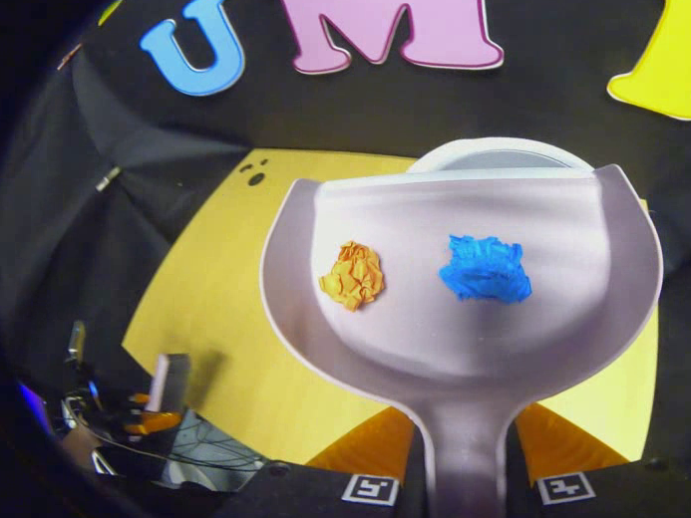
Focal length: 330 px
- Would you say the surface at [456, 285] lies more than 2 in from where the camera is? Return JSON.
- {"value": true}
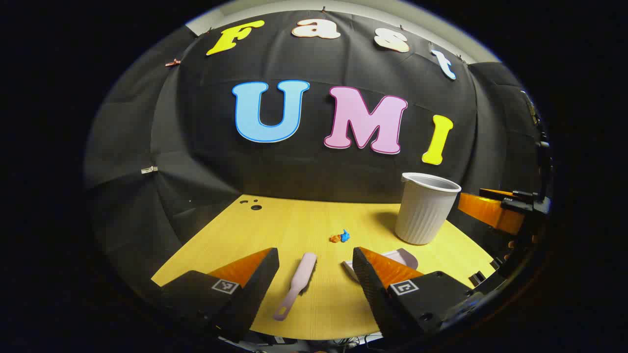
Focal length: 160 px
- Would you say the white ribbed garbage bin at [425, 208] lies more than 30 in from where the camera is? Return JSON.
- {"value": false}
